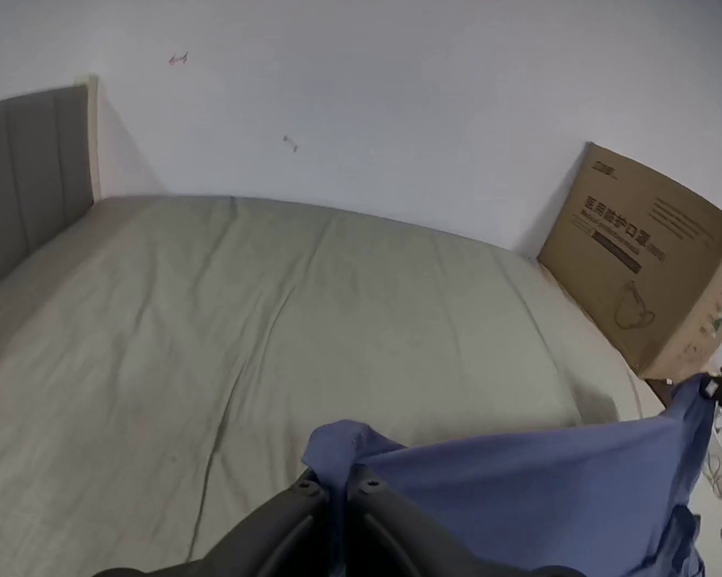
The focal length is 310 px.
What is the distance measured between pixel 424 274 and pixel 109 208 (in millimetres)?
823

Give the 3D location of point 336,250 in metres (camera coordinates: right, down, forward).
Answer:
(-0.049, -0.079, 0.636)

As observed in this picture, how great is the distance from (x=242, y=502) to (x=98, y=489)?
137 millimetres

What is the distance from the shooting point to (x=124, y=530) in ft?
0.470

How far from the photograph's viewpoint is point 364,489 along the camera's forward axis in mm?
79

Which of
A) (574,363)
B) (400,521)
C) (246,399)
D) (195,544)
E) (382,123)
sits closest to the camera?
(400,521)

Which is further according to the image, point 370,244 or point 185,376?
point 370,244

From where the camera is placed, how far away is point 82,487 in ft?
0.506

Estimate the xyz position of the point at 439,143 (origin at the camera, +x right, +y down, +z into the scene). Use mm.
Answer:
(229, -423, 830)

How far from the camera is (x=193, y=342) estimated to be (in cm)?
33.7

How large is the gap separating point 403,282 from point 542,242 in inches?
30.87

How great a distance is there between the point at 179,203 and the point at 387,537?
2.850ft

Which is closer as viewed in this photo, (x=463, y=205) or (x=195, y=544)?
(x=195, y=544)

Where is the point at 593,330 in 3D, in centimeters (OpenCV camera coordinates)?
(63.7, 8.7, 69.4)

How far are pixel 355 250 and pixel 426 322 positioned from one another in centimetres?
24.1

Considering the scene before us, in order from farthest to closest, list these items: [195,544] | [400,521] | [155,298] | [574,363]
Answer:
[574,363]
[155,298]
[195,544]
[400,521]

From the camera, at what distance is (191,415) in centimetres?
25.7

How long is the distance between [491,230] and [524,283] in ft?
0.907

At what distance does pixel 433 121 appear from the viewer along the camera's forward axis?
79.1cm

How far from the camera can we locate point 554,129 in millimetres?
817

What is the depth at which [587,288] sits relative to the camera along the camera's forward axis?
0.824 m

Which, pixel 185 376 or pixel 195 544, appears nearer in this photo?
pixel 195 544

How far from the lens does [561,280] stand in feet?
3.086
